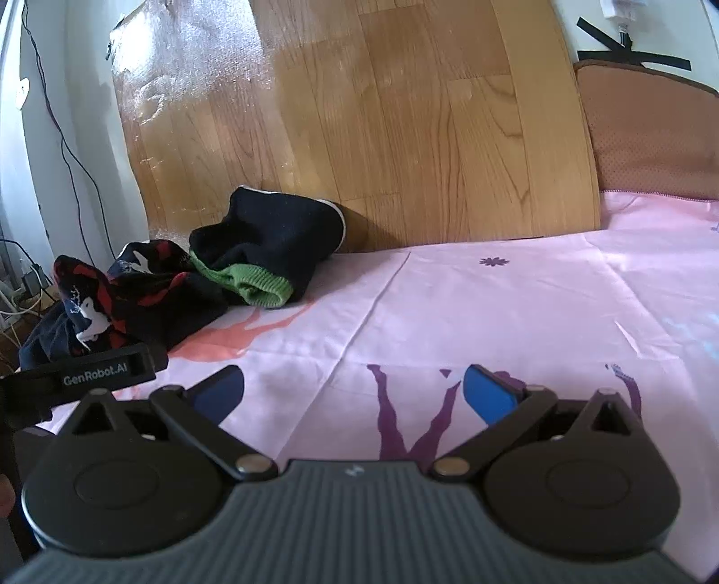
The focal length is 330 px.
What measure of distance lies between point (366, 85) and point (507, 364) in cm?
31.1

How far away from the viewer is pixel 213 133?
375 millimetres

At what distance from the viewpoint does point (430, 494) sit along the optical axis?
4.8 centimetres

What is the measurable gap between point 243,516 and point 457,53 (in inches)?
15.51

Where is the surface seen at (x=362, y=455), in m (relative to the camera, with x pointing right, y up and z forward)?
(0.009, -0.095, 0.173)

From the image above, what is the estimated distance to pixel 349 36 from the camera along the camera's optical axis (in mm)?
287

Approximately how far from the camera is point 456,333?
273 millimetres

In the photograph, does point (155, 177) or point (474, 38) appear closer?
point (474, 38)

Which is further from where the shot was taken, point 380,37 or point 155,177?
point 155,177

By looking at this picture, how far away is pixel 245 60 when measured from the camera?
322 mm

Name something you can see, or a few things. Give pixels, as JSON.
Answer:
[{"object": "deer sock", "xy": [94, 306]}, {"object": "brown cushion", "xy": [651, 134]}, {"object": "green-cuffed sock", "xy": [269, 251]}]

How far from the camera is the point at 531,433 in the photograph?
0.065 meters

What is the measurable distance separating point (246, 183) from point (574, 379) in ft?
1.360

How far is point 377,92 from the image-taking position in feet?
1.023

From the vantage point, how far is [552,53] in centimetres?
23.8

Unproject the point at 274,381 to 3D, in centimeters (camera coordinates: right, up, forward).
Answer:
(-5.9, -7.3, 25.5)

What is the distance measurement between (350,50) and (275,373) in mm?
345

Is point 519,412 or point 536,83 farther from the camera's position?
point 536,83
